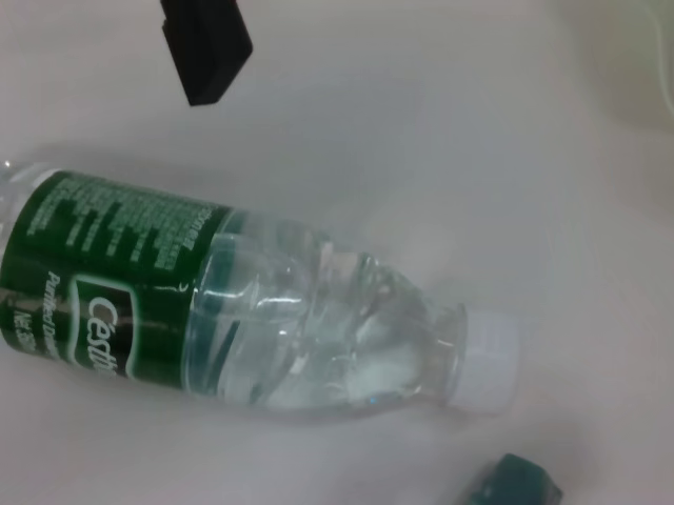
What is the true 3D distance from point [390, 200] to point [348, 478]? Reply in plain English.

The direct distance between point [390, 200] and point [348, 478] works out to 4 inches.

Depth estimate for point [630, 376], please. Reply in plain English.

Point [630, 376] appears at a camera distance of 9 inches.

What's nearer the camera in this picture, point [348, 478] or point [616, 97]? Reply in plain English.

From the camera's viewpoint, the closer of point [348, 478] and point [616, 97] is point [348, 478].

